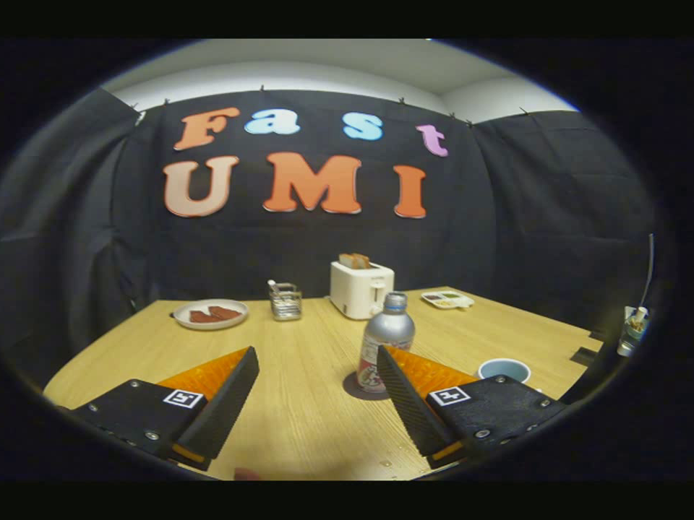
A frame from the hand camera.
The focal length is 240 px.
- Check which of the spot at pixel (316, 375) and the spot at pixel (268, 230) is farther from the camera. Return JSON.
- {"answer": "spot at pixel (268, 230)"}
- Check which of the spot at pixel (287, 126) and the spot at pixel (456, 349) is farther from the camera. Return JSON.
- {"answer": "spot at pixel (287, 126)"}
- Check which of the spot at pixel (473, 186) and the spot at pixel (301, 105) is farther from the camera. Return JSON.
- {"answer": "spot at pixel (473, 186)"}
